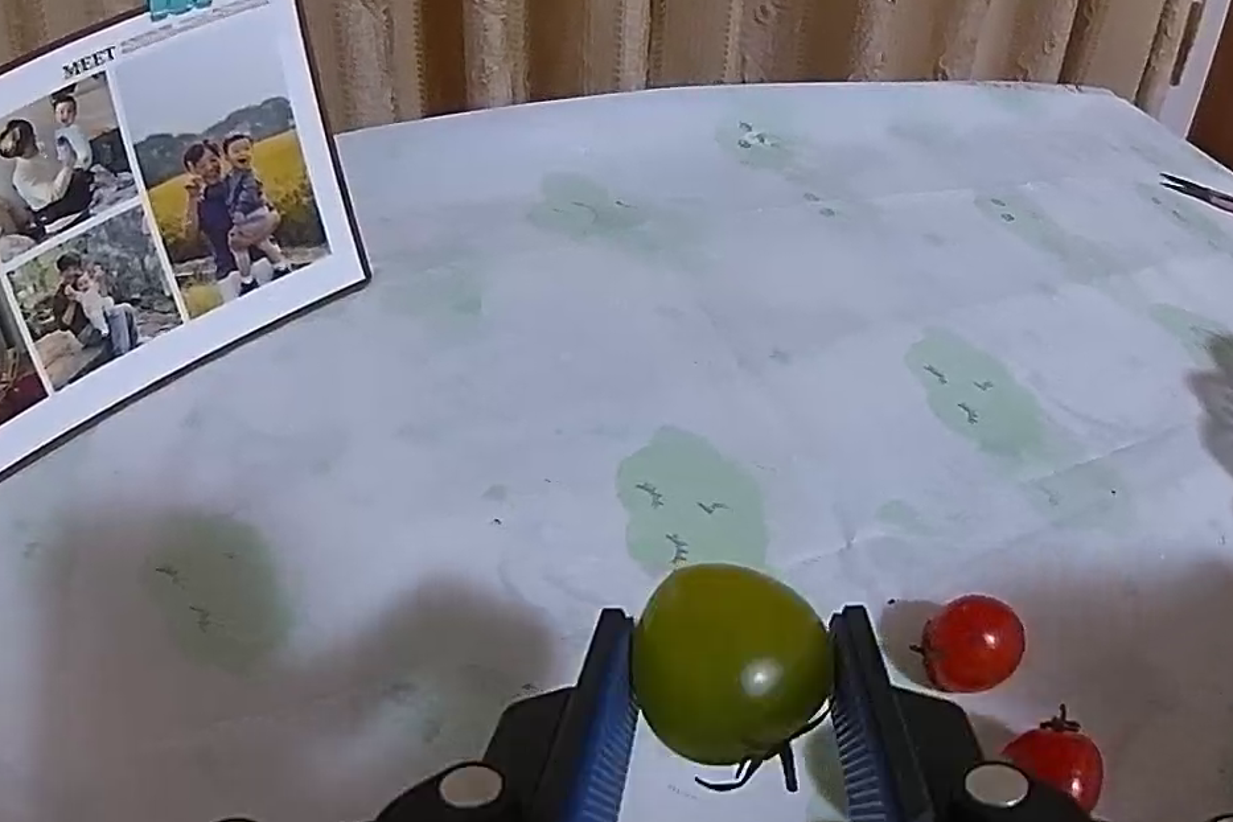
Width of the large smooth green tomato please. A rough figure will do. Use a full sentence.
The large smooth green tomato is approximately 3 centimeters in width.
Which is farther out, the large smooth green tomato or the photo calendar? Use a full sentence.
Of the large smooth green tomato and the photo calendar, the one with the larger depth is the photo calendar.
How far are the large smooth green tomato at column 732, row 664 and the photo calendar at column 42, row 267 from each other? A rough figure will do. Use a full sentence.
The large smooth green tomato and the photo calendar are 29 centimeters apart.
